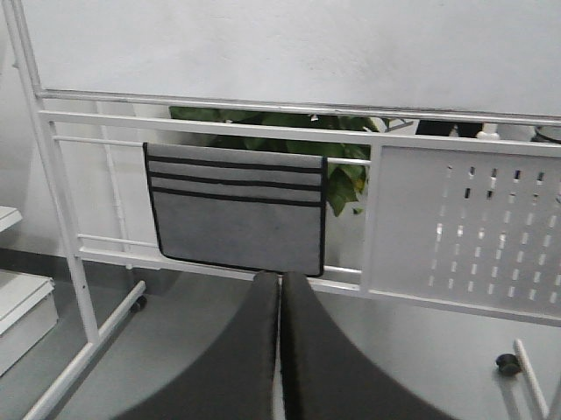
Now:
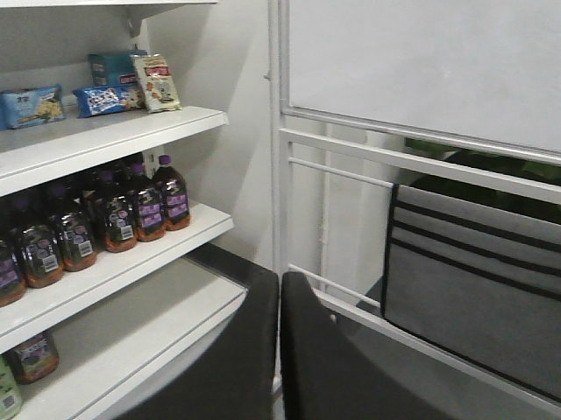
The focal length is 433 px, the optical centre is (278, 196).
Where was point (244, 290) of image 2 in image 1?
[48, 279]
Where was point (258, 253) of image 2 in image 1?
[60, 246]
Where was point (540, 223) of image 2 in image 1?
[242, 152]
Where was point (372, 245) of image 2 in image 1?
hidden
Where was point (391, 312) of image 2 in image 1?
[167, 248]
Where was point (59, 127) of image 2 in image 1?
out of view
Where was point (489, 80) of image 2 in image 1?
[183, 54]
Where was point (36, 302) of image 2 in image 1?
out of view
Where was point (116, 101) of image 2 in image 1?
out of view
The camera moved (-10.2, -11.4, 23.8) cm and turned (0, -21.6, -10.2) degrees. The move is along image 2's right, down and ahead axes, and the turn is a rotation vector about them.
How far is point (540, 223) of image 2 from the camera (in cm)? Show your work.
In image 1: (242, 152)
Lens distortion: small
With the camera's turn undone = (242, 152) rotated by (0, 21.6, 10.2) degrees = (417, 159)
Disparity in x = 417 − 540 = -123 px
Pixels from centre = 417 − 278 = 139 px
Depth = (focal length × move right − pixels from centre × move ahead) ÷ disparity = (433 × (-10.2) − 139 × 23.8) ÷ (-123) = (-4416.6 − 3308.2) ÷ (-123) = -7724.8 ÷ (-123) = 62.8 cm
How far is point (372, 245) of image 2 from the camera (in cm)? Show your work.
In image 1: hidden, so can't triangulate
Estimated depth ≈ 135.4 cm
